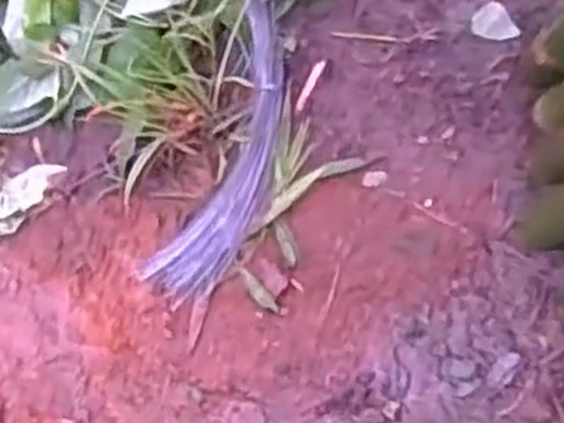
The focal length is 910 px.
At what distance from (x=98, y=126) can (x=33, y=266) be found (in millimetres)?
188

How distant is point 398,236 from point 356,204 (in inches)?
2.27

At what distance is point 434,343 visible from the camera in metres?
1.01

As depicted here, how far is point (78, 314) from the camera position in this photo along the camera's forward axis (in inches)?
42.15

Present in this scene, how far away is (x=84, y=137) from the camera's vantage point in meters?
1.08

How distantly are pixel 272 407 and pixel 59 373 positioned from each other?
0.841 ft

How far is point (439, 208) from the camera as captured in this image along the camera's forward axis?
1.02 metres

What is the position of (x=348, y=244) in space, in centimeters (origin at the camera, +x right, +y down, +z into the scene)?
(7.3, 3.8, 102.5)

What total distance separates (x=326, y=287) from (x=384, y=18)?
0.31m

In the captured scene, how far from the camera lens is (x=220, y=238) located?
3.387 ft

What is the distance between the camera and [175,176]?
1072 mm

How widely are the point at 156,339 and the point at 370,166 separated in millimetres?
315

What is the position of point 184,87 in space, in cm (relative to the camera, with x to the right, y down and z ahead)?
(-10.7, -13.6, 99.5)

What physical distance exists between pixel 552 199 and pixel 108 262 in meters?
0.51

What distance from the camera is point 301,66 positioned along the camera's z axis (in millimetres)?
1043

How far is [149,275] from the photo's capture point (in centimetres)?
105.9

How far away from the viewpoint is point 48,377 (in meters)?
1.05

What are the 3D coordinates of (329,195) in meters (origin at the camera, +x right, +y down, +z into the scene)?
(0.053, -0.017, 1.032)
